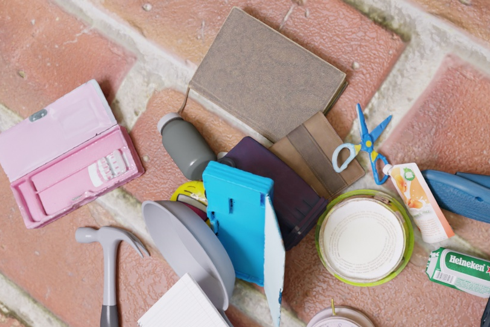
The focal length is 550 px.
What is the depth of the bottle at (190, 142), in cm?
87.4
